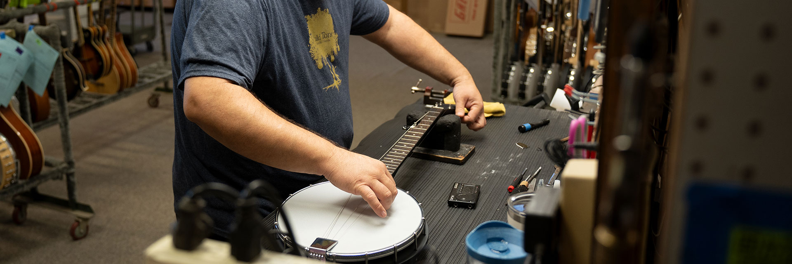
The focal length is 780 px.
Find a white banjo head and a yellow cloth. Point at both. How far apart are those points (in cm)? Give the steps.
White banjo head: pixel (351, 220), depth ≈ 152.7 cm
Yellow cloth: pixel (487, 107), depth ≈ 225.9 cm
Difference in the image plane ≈ 42.7 cm
Depth difference = 225.9 − 152.7 = 73.2 cm
Distance = √(difference in the image plane² + depth difference²) = √(42.7² + 73.2²) = 84.7 cm
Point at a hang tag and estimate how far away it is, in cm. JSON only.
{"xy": [39, 62], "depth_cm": 270.3}
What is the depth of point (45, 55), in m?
2.711
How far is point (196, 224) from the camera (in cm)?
101.2
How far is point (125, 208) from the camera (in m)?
3.185
